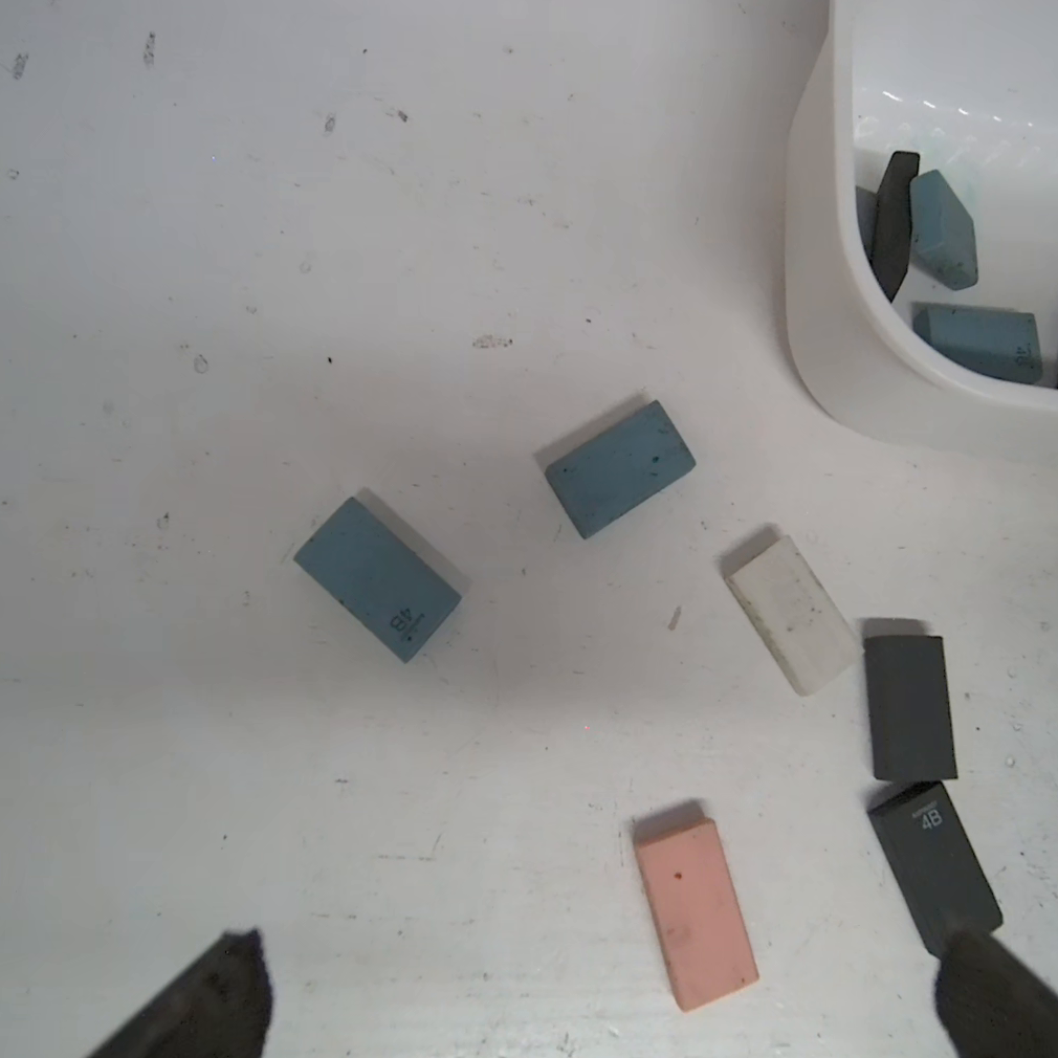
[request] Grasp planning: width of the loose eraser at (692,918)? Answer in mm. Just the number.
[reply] 25
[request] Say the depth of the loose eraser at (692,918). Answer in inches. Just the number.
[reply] 8.1
